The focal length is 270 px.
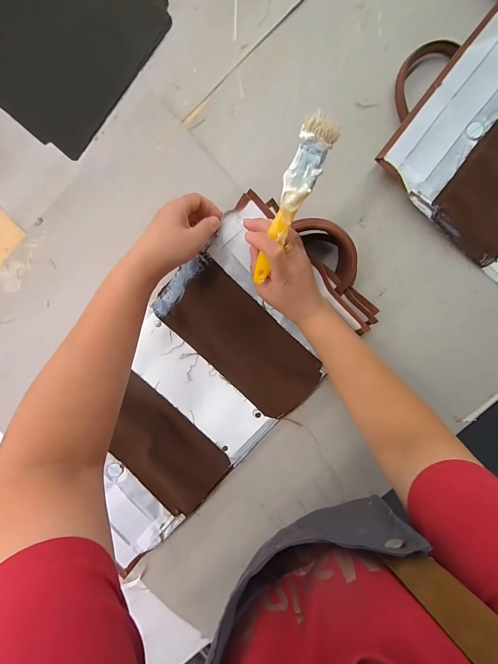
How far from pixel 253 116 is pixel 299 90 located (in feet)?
0.23

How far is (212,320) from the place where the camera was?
0.38 m

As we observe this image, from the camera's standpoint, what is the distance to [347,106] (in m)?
0.37

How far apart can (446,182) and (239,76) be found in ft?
1.03

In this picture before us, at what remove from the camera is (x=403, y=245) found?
38.3 centimetres

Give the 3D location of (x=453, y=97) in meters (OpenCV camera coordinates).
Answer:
(0.264, -0.302, 0.350)

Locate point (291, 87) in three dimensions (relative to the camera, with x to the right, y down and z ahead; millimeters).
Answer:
(57, -330, 367)

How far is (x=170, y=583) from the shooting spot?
431 mm

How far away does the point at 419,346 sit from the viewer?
1.338 feet

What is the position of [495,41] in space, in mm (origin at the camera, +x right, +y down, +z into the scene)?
(309, -364, 340)

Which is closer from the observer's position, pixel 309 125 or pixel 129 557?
pixel 309 125

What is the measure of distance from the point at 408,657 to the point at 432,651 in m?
0.01

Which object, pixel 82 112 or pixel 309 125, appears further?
pixel 82 112

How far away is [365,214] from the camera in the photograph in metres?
0.38

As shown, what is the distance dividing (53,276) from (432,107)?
1.890 ft

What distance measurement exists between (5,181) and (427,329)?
2.153 feet

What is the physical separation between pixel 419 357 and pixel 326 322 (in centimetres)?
19.1

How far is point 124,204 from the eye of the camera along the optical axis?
1.295ft

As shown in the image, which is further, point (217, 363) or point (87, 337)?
point (217, 363)

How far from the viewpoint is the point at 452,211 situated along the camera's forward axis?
0.38m

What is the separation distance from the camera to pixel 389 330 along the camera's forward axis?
1.326 feet
